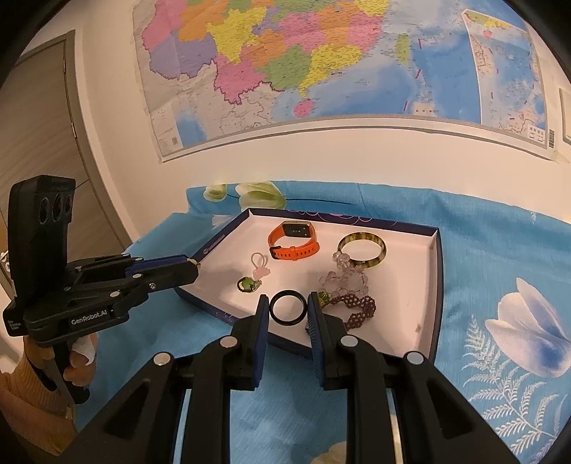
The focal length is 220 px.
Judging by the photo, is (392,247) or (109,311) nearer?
(109,311)

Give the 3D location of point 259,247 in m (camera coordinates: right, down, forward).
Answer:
(-0.040, 0.001, 0.317)

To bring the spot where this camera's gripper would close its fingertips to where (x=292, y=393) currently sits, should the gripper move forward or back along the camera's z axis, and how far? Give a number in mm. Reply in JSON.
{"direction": "forward", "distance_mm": 19}

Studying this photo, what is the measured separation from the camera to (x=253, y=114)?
1.141 ft

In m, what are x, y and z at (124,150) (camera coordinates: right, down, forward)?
(-0.704, -0.415, 0.683)

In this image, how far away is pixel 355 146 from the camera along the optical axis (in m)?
0.303

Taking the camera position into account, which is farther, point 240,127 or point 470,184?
point 240,127

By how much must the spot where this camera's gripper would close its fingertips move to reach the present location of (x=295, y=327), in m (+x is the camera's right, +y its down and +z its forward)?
(0.007, 0.041, 0.071)

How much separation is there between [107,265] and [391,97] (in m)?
0.385

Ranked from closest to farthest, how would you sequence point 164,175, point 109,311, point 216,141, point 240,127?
point 109,311
point 240,127
point 216,141
point 164,175

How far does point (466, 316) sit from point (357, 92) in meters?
0.313

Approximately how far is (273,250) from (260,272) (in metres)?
0.034

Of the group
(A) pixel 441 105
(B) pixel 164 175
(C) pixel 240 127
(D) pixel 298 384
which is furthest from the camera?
(B) pixel 164 175

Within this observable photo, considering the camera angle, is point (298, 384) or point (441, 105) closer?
point (298, 384)

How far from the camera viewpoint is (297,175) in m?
0.387

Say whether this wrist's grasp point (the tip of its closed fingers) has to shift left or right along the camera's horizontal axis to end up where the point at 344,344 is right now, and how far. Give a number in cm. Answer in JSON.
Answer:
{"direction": "right", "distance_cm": 2.1}

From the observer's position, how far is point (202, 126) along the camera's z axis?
1.381ft

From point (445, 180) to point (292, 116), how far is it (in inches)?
10.37

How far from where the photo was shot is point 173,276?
5.81 inches

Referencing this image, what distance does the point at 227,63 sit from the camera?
0.963 ft

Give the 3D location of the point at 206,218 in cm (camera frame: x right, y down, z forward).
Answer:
(-17.4, -6.2, 45.2)

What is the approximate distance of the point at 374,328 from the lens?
0.179m

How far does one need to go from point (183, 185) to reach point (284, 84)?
1.445 feet

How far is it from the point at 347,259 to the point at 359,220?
6.2 centimetres

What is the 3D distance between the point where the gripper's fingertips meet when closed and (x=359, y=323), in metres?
0.093

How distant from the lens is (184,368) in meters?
0.068

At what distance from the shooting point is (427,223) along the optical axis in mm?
278
